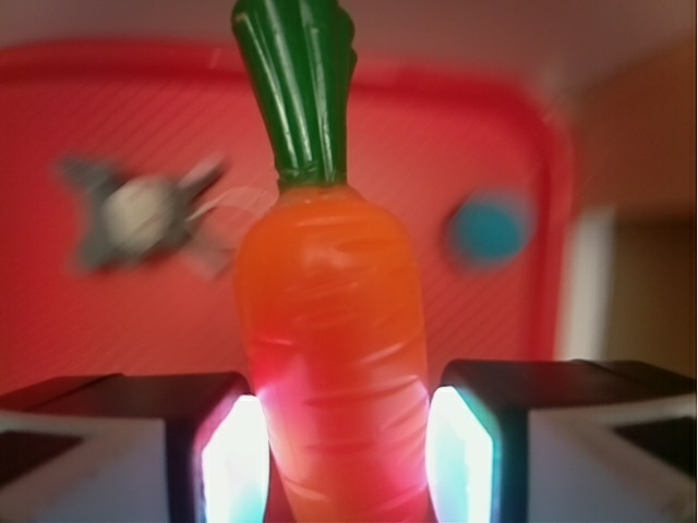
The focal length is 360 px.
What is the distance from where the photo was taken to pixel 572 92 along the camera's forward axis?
21.5 cm

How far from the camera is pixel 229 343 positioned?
0.229 meters

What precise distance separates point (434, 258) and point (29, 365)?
27.0 cm

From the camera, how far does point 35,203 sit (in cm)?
20.9

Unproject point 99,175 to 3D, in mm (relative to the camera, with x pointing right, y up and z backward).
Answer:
(-125, 49, -187)

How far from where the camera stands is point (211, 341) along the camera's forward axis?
0.227 meters

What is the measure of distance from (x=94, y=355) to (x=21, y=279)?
2.61 inches

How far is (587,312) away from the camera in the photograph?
245 millimetres

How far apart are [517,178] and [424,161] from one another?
0.063 meters

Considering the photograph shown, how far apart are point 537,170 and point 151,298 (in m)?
0.259

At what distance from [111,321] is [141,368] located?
35 millimetres

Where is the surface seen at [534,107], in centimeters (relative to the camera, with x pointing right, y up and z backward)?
(13.0, 10.2, -22.2)

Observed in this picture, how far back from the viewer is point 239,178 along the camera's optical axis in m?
0.223

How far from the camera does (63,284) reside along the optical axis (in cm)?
21.3

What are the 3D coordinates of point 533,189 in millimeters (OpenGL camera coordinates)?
(132, 51, -229)

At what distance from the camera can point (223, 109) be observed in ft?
0.723

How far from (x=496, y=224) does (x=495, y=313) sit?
6.2 centimetres

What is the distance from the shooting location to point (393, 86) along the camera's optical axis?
0.722 ft
